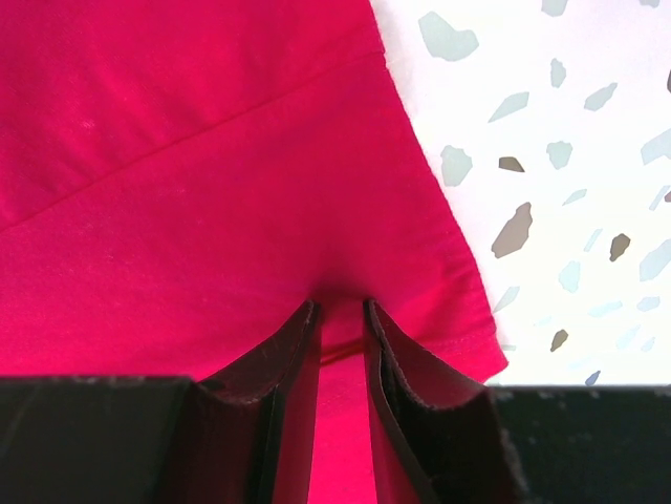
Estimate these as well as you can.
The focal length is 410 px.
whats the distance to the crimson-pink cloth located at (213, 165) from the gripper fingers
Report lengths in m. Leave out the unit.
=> 0.065
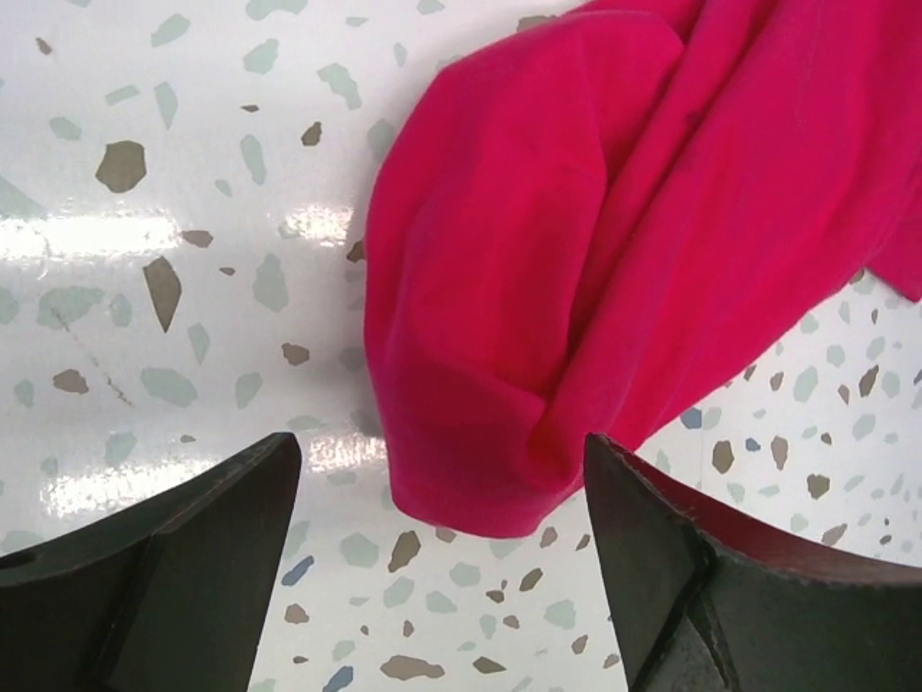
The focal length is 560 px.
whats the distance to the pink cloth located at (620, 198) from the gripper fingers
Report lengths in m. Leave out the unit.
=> 0.133
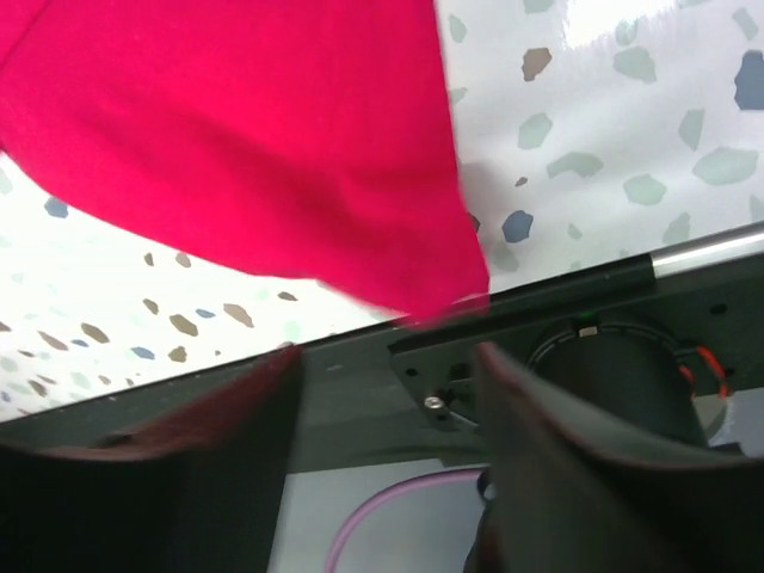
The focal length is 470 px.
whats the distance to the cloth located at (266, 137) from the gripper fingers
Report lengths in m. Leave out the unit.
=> 0.102
